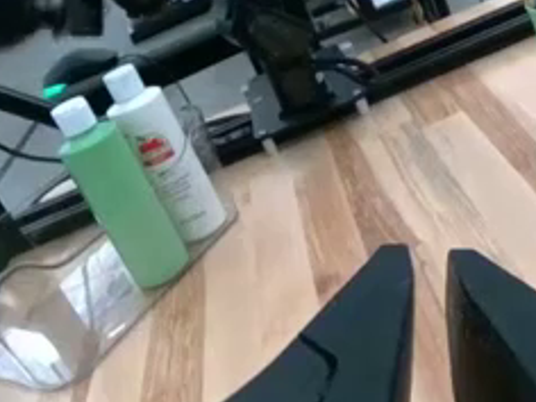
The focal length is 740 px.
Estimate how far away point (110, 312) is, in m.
0.612
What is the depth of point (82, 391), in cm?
52.8
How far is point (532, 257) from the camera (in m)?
0.480
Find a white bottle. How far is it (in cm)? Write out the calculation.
Location: (141, 112)
Edge pixels: (115, 71), (212, 230)
Size in the image = √((212 − 115)² + (230 − 71)²) = 186 px
Physical size ≈ 16.2 cm
Depth = focal length × physical size ÷ size in the image = 740 × 16.2 ÷ 186 = 64.5 cm
